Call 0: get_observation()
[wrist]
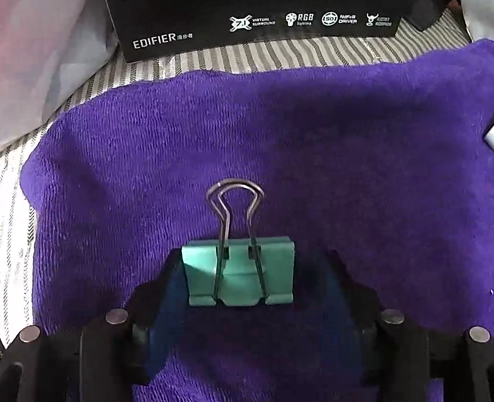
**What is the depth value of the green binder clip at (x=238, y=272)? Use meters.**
0.113

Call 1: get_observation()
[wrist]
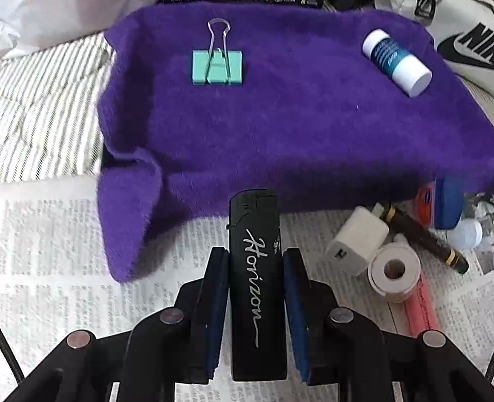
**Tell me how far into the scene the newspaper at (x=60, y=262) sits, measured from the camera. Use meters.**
0.161

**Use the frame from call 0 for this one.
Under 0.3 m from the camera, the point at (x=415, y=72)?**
Yes

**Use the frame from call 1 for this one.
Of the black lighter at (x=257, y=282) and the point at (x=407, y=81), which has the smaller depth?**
black lighter at (x=257, y=282)

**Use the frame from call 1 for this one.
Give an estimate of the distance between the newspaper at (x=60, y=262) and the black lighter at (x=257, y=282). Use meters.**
0.127

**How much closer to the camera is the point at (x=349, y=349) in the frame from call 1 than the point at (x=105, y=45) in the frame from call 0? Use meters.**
0.108

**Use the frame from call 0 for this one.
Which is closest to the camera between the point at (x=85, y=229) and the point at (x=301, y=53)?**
point at (x=85, y=229)

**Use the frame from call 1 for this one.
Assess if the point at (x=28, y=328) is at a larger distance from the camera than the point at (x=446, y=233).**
No

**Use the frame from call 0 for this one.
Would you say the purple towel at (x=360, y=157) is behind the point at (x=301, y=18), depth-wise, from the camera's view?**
No

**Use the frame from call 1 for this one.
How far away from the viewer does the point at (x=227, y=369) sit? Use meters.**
0.146

